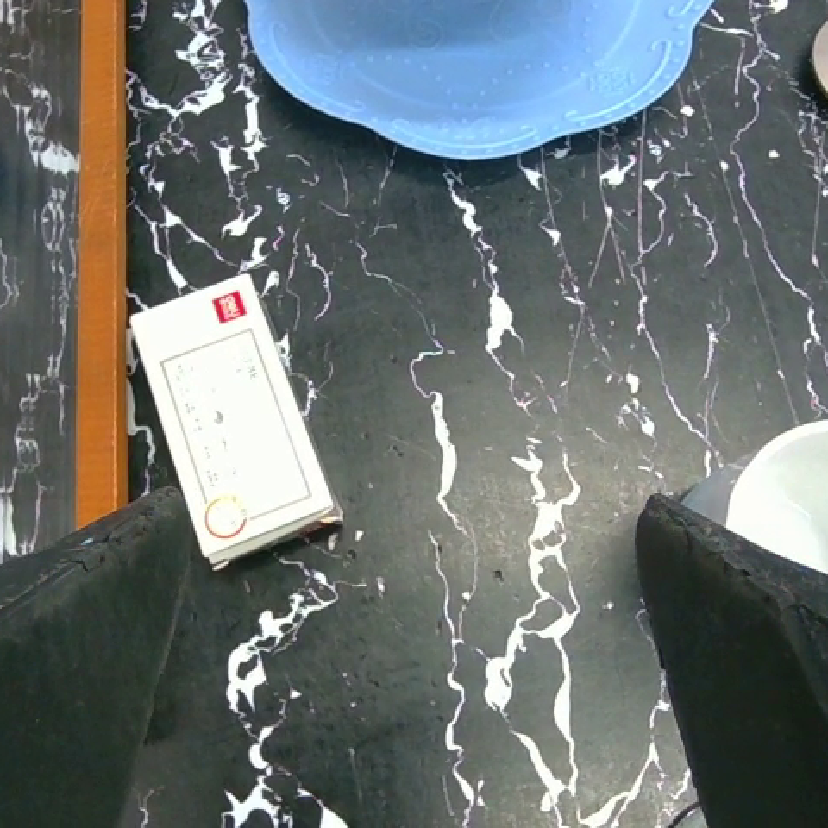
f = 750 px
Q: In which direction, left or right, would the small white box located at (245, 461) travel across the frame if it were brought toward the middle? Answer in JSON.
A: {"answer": "right"}
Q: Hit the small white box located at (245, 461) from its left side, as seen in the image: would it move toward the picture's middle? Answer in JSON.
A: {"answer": "yes"}
